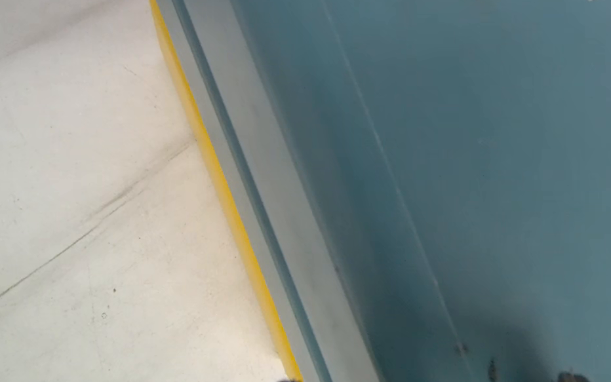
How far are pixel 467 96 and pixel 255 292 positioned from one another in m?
0.22

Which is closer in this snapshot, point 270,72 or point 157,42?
point 270,72

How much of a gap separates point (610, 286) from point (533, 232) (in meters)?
0.03

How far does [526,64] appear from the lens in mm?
100

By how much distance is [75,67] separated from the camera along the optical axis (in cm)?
28.5

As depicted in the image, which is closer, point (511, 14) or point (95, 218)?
point (511, 14)

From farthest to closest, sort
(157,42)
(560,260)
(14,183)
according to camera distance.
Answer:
(157,42), (14,183), (560,260)

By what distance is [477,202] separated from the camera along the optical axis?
9.3 cm

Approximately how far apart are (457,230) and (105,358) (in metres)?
0.24

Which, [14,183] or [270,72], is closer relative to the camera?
[270,72]

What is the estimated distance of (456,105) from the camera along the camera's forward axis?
0.09 metres

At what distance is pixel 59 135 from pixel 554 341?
0.889ft

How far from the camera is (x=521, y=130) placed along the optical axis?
0.320ft

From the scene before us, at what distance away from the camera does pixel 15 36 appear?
0.28 m

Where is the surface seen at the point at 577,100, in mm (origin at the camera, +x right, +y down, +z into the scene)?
(72, -22, 103)

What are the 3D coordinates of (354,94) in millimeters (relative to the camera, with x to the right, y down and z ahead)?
(9, -16, 78)

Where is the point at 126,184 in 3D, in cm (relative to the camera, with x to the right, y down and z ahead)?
(-9.7, -0.5, 28.5)

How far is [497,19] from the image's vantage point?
99mm

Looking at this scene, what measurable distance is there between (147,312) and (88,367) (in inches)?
1.34

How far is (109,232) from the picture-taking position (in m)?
0.28

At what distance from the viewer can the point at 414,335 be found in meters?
0.07

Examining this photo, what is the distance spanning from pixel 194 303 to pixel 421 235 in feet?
0.72

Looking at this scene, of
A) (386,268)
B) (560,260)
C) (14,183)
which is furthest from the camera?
(14,183)
